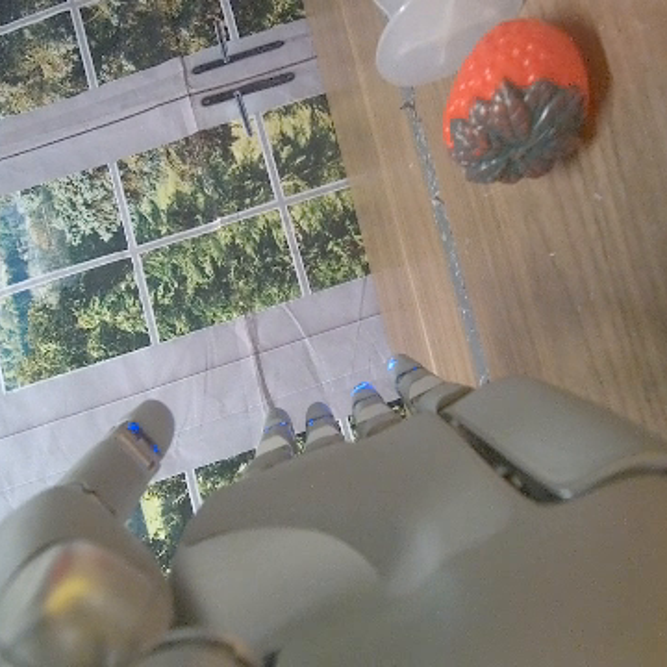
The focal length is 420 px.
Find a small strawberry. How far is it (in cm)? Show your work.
Location: (515, 108)
Edge pixels: (452, 88), (584, 119)
Size in pixels = sqrt((584 - 452)^2 + (119 - 88)^2) = 136 px
Real size: about 3.8 cm
Depth = focal length * real size / size in pixels = 420 * 3.8 / 136 = 11.7 cm
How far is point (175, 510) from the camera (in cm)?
49.9
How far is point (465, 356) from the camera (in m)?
0.276
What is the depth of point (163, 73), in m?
0.549
